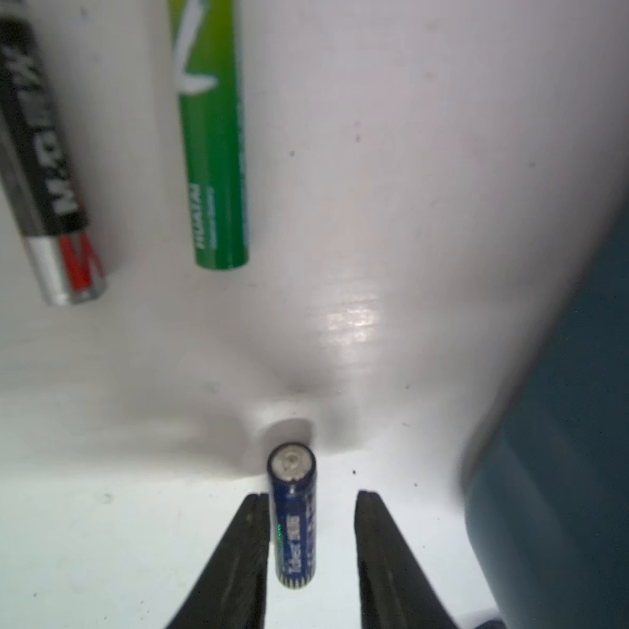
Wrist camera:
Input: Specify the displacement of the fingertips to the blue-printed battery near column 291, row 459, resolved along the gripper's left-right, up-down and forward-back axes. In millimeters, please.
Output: 7 mm to the left, then 12 mm up, then 5 mm forward.
